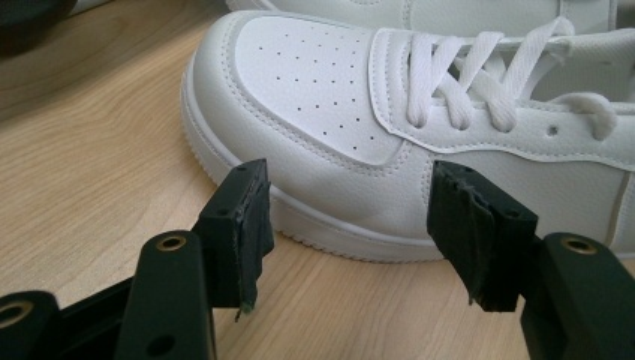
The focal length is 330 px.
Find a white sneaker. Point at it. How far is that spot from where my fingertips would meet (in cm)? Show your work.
Where the fingertips would meet: pixel (346, 185), depth: about 11.2 cm
White sneaker: pixel (321, 95), depth: about 12.5 cm
Ahead = object depth - fingertip depth = 12.5 - 11.2 = 1.3 cm
Right of the fingertips: about -0.8 cm
Down from the fingertips: about -3.5 cm
Total distance = sqrt(ahead^2 + right^2 + down^2) = sqrt(1.3^2 + (-0.8)^2 + (-3.5)^2) = 3.8 cm
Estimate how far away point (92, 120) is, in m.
0.15
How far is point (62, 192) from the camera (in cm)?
13.6
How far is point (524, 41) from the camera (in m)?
0.13
